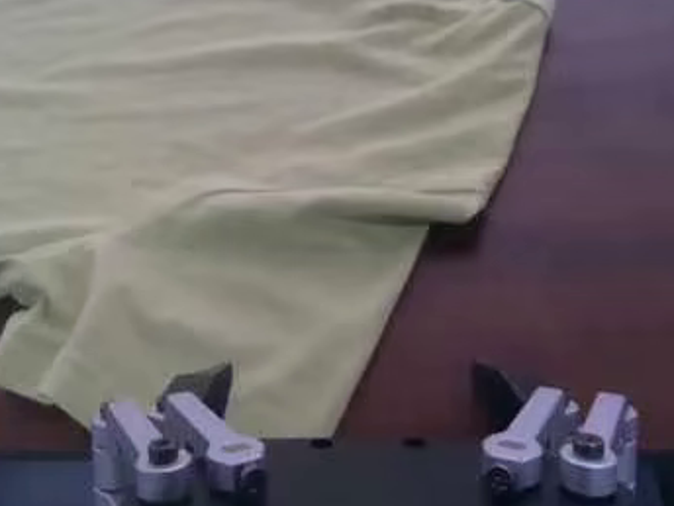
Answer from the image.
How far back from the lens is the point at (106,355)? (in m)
~0.265 m

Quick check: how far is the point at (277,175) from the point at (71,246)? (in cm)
~10.2 cm

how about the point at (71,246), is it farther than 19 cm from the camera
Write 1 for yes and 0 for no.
1

